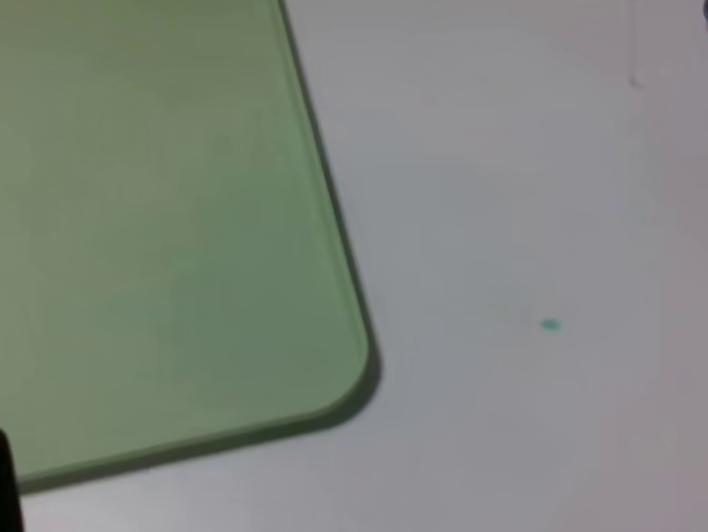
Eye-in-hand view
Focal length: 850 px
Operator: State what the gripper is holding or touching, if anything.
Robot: The gripper doesn't appear to be holding anything in view.
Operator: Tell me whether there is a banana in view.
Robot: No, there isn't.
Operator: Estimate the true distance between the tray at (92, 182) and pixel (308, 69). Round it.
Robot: 14 centimetres.
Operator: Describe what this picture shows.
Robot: A flat green object with a rounded corner lies on a pale surface that has a small teal spot on it, with a bit of something black at the left edge.
